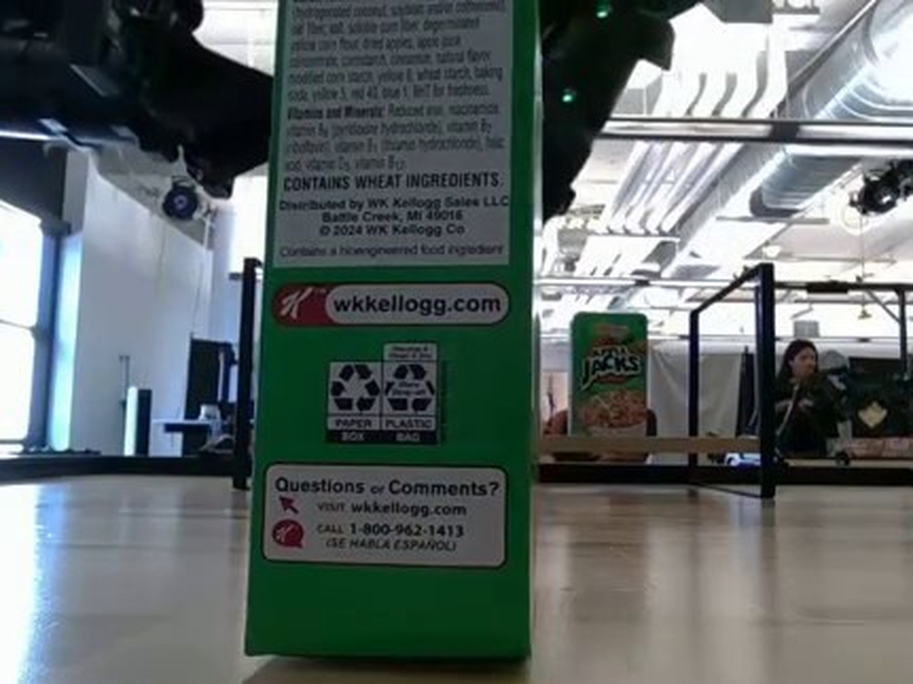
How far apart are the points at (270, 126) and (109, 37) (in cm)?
11.9
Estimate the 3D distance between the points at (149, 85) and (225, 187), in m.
0.122
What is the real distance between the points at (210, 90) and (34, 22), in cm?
13.1
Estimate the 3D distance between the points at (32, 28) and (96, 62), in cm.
14.8
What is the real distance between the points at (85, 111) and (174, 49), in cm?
6.9
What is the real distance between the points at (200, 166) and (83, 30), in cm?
14.2
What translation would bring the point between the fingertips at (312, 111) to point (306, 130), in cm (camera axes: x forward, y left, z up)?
2.0, 0.9, -0.4
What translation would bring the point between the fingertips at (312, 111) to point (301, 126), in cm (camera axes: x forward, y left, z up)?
2.0, 1.2, -0.2
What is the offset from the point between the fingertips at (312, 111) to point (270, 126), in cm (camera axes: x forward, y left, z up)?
2.2, 3.2, -0.1
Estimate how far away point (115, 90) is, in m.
0.336
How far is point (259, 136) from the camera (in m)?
0.436
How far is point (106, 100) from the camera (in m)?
0.349
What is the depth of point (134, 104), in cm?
38.8
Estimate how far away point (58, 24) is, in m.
0.319
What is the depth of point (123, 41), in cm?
34.6
